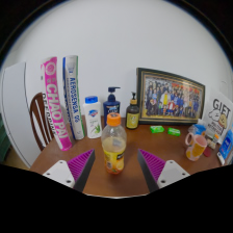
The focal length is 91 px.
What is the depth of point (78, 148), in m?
0.38
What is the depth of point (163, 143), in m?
0.41
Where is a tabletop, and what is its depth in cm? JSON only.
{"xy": [62, 156], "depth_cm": 31.5}
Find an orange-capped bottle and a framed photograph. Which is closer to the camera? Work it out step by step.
Orange-capped bottle: at (113, 146), depth ≈ 20.8 cm
Framed photograph: at (171, 100), depth ≈ 51.9 cm
Compare the depths: 20.8 < 51.9
Closer: orange-capped bottle
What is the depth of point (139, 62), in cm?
50.9
